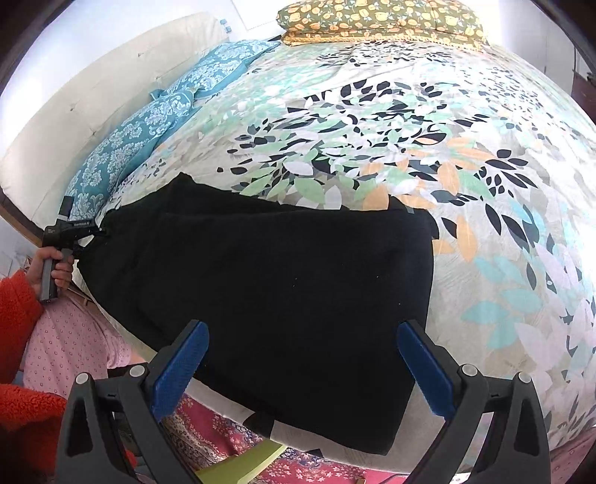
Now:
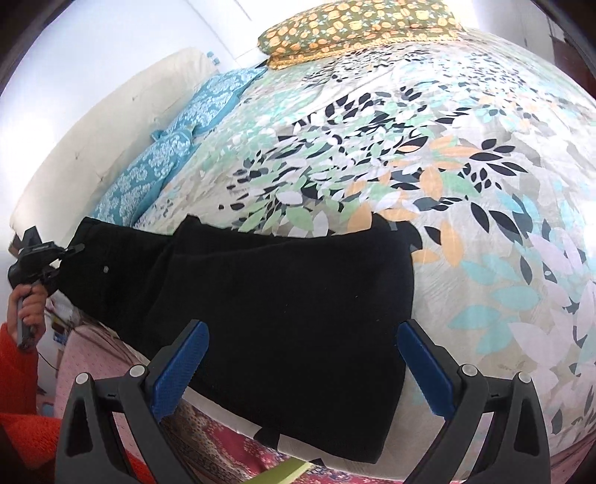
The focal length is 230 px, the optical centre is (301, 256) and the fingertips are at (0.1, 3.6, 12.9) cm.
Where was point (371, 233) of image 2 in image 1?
[394, 213]
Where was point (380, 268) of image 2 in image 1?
[402, 251]
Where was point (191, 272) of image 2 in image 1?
[184, 233]
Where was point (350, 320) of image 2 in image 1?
[367, 300]
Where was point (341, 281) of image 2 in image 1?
[359, 259]
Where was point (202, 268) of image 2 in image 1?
[197, 230]
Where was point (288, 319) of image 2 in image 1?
[297, 293]
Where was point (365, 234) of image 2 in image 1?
[387, 214]
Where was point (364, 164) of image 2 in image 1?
[381, 147]
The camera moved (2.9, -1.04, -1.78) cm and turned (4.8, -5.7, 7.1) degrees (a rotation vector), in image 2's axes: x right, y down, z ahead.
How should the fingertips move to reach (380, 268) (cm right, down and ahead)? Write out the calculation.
In image 1: (402, 251)
Lens distortion: small
Without the rotation = (402, 251) rotated by (-4.8, 5.7, -7.1) degrees = (430, 256)
Parallax in x = 430 - 380 = 50 px
Pixels from centre = 430 - 301 = 129 px
Depth = (focal length * move right - pixels from centre * move ahead) / parallax = (230 * 2.9 - 129 * (-1.78)) / 50 = (667 - (-229.62)) / 50 = 896.62 / 50 = 17.9 cm
Right of the camera: about 6.4 cm
Down from the camera: about 1.0 cm
Offset = (right, down, depth) - fingertips = (6.4, 1.0, 17.9) - (0.1, 3.6, 12.9) = (6.3, -2.6, 5.0) cm
Would the fingertips close on that exact spot? no
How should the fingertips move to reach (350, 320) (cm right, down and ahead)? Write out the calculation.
In image 1: (367, 300)
Lens distortion: small
Without the rotation = (367, 300) rotated by (-4.8, 5.7, -7.1) degrees = (401, 312)
Parallax in x = 401 - 350 = 51 px
Pixels from centre = 401 - 301 = 100 px
Depth = (focal length * move right - pixels from centre * move ahead) / parallax = (230 * 2.9 - 100 * (-1.78)) / 51 = (667 - (-178)) / 51 = 845 / 51 = 16.6 cm
Right of the camera: about 3.7 cm
Down from the camera: about 4.8 cm
Offset = (right, down, depth) - fingertips = (3.7, 4.8, 16.6) - (0.1, 3.6, 12.9) = (3.6, 1.2, 3.7) cm
Would the fingertips close on that exact spot? no
